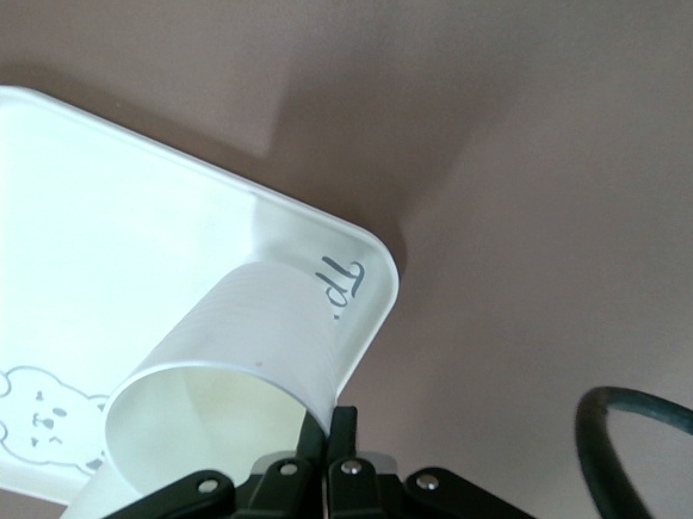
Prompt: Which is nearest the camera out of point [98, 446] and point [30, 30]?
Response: Point [30, 30].

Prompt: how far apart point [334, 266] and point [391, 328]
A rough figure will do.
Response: 0.06 metres.

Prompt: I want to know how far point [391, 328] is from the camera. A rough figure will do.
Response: 0.27 metres.

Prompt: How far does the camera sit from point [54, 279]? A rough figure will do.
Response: 0.26 metres.

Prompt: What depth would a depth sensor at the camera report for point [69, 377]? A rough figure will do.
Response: 0.30 metres.

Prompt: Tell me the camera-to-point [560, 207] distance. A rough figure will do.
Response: 0.22 metres.

